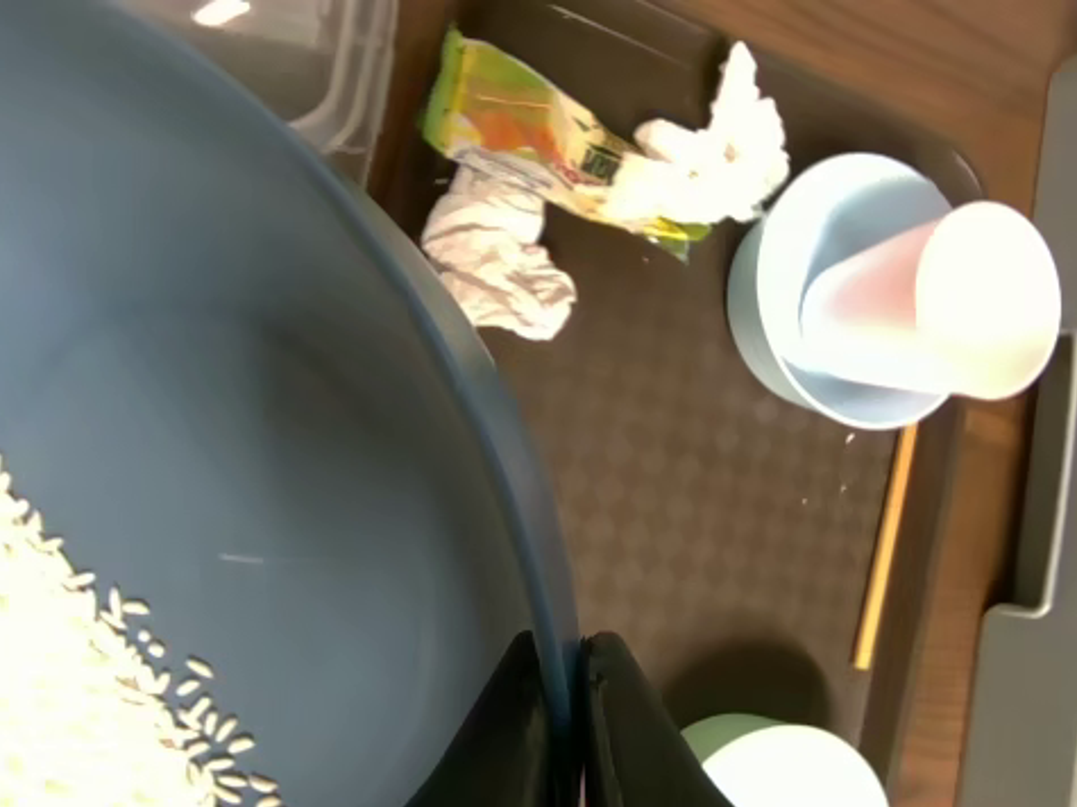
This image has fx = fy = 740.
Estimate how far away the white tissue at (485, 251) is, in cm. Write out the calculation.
Real size ~ 6.3 cm
Edge pixels: (425, 227), (572, 286)
Apparent size = sqrt((572 - 425)**2 + (286 - 227)**2) = 158 px
Distance = focal length * real size / apparent size = 740 * 6.3 / 158 = 29.5 cm
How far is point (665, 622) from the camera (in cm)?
33.6
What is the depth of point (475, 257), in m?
0.291
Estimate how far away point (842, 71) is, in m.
0.375
